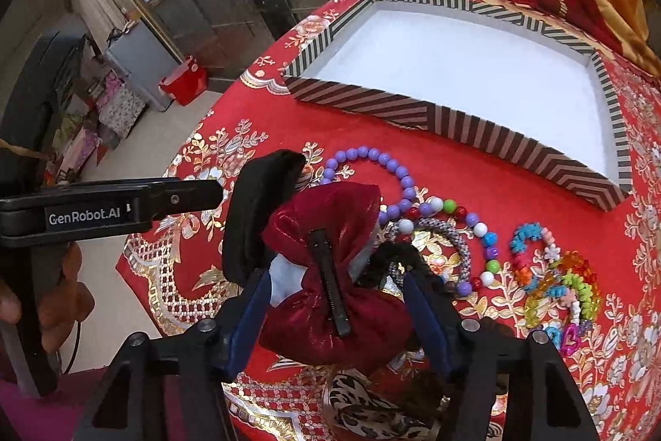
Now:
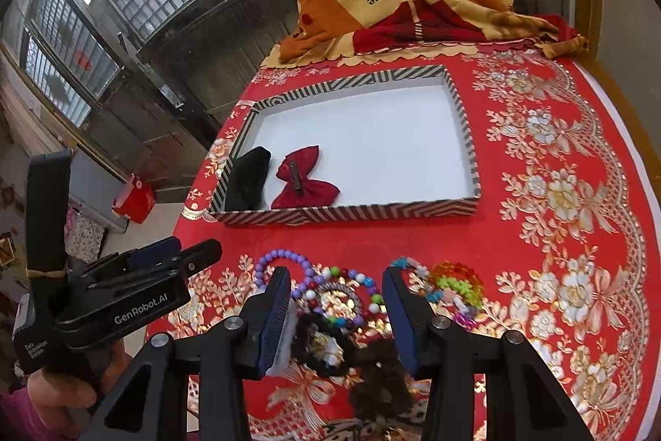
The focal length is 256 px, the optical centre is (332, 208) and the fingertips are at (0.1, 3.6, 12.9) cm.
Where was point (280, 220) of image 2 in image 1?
[383, 113]
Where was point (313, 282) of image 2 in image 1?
[414, 209]
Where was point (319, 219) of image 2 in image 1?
[444, 129]
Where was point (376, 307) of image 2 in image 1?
[491, 278]
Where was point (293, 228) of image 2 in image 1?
[397, 129]
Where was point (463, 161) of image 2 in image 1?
[606, 150]
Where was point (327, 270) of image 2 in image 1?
[438, 200]
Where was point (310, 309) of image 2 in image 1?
[399, 242]
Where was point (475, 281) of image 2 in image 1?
[596, 290]
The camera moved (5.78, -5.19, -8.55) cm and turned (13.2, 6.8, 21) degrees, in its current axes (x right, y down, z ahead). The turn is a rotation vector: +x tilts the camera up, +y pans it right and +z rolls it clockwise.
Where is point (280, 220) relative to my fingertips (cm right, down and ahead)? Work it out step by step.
Same point in image 1: (383, 113)
Lens distortion: too large to triangulate
Estimated depth ≈ 30.1 cm
Right of the camera = (x - centre x) × depth / focal length = (280 - 332) × 30.1 / 256 = -6.1 cm
Down from the camera = (y - centre y) × depth / focal length = (220 - 208) × 30.1 / 256 = 1.4 cm
From the fingertips = (right, down, depth) - fingertips = (-6.1, 1.4, 30.1) - (0.1, 3.6, 12.9) = (-6.2, -2.2, 17.2) cm
Would closing now pinch that exact spot? no
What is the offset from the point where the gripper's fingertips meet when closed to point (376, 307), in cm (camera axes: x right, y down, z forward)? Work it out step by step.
Same point in image 1: (491, 278)
Lens distortion: too large to triangulate
Estimated depth ≈ 21.8 cm
Right of the camera ≈ 4.0 cm
Down from the camera ≈ 9.0 cm
From the fingertips = (right, down, depth) - fingertips = (4.0, 9.0, 21.8) - (0.1, 3.6, 12.9) = (3.9, 5.4, 8.9) cm
Would closing now pinch that exact spot? no
